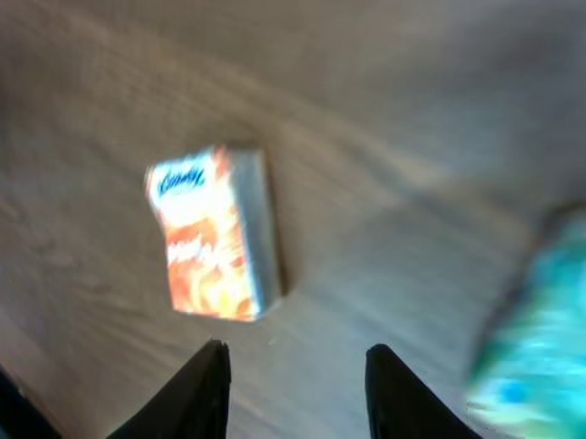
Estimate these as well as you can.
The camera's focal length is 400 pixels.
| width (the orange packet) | 1.9 inches |
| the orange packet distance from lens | 6.3 inches |
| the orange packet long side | 2.9 inches |
